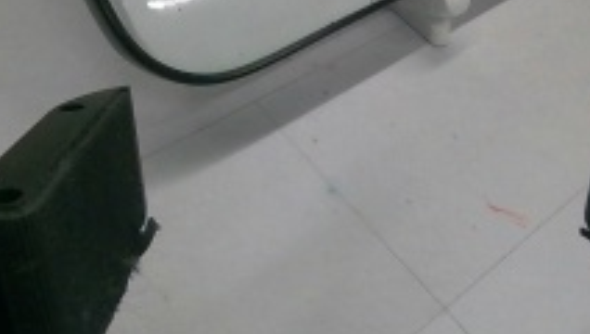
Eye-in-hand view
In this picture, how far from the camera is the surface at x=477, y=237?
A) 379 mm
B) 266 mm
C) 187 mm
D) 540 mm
C
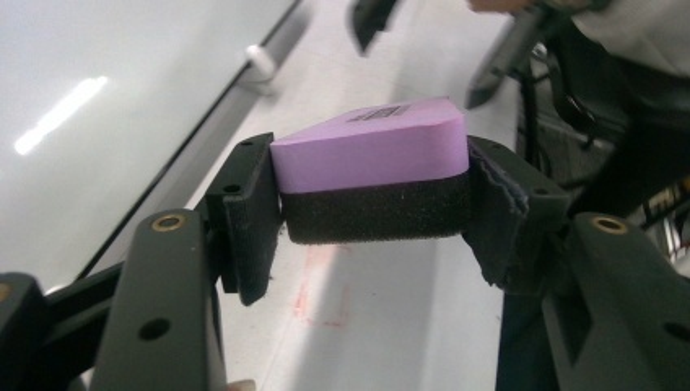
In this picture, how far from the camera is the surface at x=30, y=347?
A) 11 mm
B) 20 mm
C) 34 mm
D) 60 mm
D
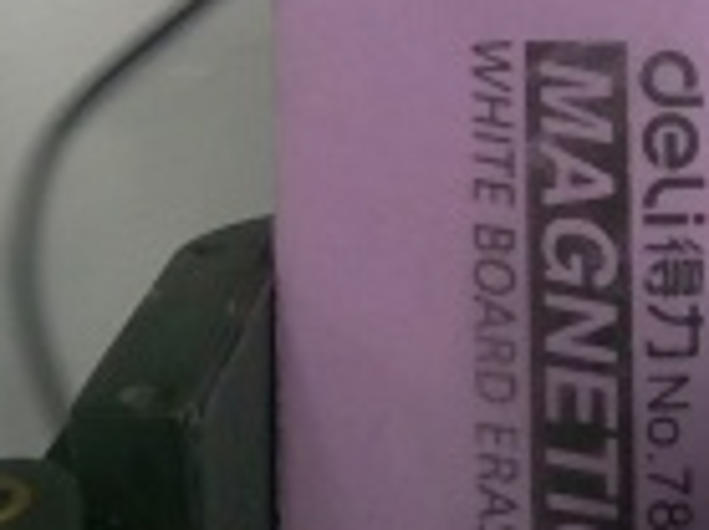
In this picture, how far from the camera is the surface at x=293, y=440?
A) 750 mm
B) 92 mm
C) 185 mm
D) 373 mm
B
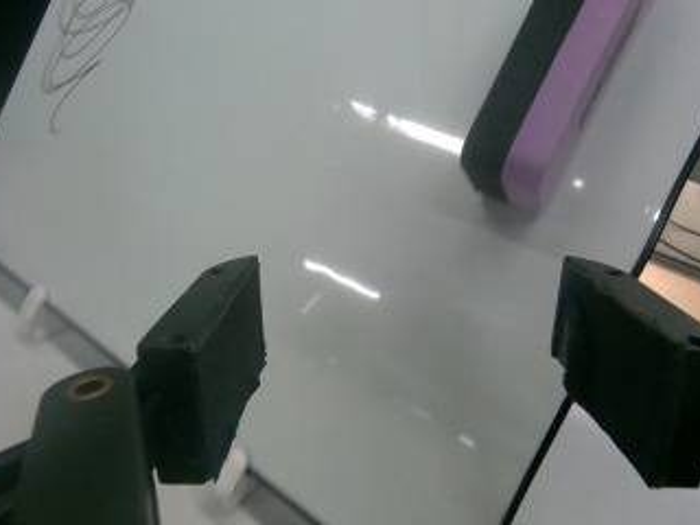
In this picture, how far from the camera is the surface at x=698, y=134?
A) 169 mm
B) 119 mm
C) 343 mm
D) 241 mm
A
